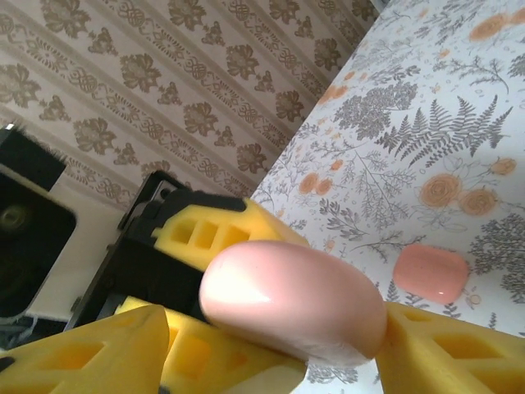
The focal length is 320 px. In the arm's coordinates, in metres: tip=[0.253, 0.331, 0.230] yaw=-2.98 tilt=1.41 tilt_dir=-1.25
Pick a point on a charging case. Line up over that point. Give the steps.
Charging case: at (291, 300)
Where the gripper would land: (268, 318)
Offset right in the image ≈ 0.023 m
Offset up in the image ≈ -0.013 m (as if seen from straight overhead; perspective puts the point's pixel above the landing spot)
Image right, in the arm's axes = (cos(yaw), sin(yaw)) = (cos(-2.98), sin(-2.98)) = (-0.987, -0.161)
Image up, in the arm's axes = (-sin(yaw), cos(yaw)) = (0.161, -0.987)
Move = offset right × image right + offset up × image up = 0.023 × (-0.987, -0.161) + (-0.013) × (0.161, -0.987) = (-0.025, 0.009) m
Goal = tip + move = (0.253, 0.331) + (-0.025, 0.009) = (0.228, 0.340) m
Distance to move = √((-0.025)² + 0.009²) = 0.027 m
Lined up before moving (within 0.02 m)? 0.027 ≥ 0.02, so no
